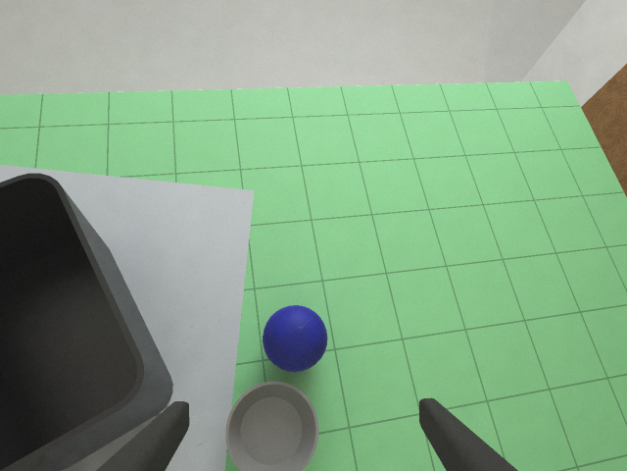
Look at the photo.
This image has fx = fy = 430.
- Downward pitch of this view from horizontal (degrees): 65°
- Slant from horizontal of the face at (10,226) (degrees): 90°
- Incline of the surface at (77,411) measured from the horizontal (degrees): 0°
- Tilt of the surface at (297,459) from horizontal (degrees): 66°
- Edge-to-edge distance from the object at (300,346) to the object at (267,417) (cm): 0.7 cm
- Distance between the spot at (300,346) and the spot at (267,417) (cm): 5.1 cm
